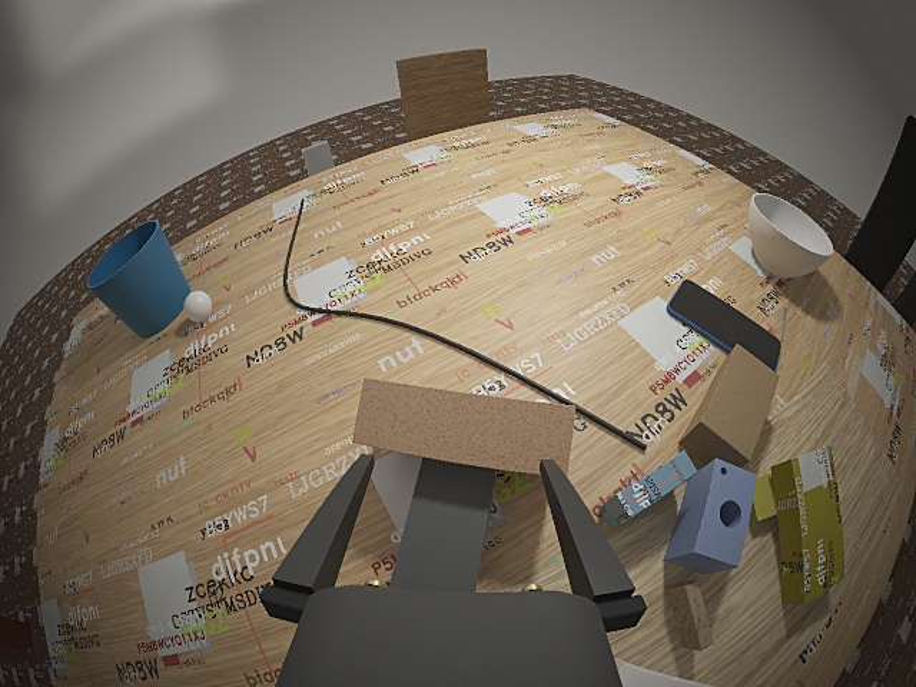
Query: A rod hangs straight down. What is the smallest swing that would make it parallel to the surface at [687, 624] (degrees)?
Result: 1°.
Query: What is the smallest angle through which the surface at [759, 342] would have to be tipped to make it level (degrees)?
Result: 0°.
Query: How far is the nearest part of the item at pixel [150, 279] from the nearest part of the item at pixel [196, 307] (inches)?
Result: 1.8 inches.
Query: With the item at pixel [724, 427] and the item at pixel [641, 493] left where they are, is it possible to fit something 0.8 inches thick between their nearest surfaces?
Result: Yes.
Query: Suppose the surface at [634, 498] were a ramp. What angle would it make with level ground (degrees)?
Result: 0°.
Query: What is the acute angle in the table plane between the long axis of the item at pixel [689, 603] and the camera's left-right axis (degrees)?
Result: 80°.
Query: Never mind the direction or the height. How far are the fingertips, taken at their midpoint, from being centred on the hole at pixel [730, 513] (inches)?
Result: 7.5 inches.
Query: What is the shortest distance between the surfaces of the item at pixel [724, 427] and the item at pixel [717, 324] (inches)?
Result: 1.2 inches.
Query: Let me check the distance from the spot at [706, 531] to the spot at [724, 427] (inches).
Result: 3.6 inches.
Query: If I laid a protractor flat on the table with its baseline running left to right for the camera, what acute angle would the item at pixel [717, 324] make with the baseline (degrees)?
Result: 46°.
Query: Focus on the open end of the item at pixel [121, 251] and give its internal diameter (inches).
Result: 5.6 inches.
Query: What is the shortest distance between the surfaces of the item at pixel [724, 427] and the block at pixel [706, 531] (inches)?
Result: 0.5 inches.
